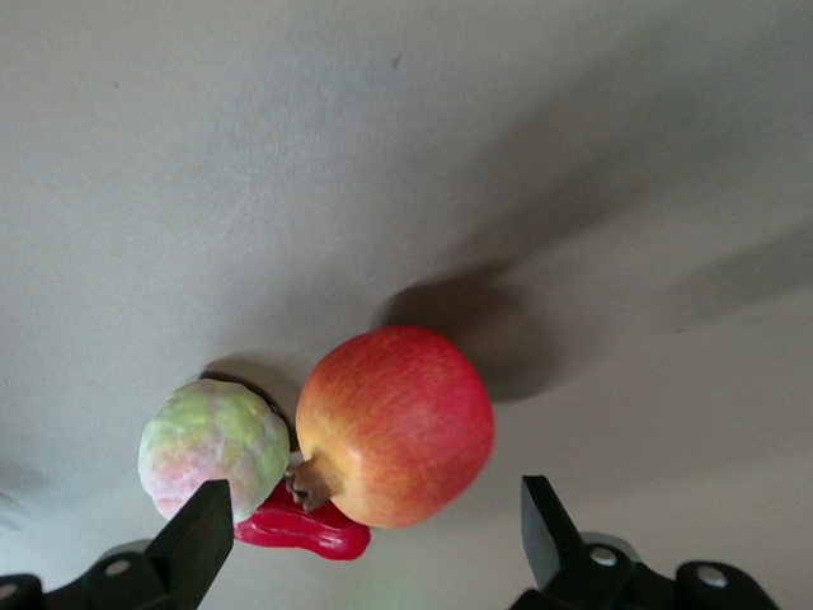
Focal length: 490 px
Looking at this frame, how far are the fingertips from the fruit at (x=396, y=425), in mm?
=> 21 millimetres
